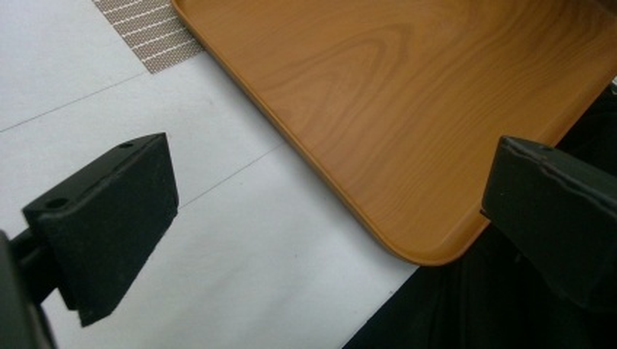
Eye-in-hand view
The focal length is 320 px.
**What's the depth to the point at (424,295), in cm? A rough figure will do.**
17 cm

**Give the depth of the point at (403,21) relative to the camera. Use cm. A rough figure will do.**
26 cm

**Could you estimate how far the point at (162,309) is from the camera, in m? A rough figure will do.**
0.15 m

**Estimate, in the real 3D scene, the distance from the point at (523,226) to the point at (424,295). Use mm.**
108 mm

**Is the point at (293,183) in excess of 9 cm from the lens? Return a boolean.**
true

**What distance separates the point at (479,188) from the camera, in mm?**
205 mm

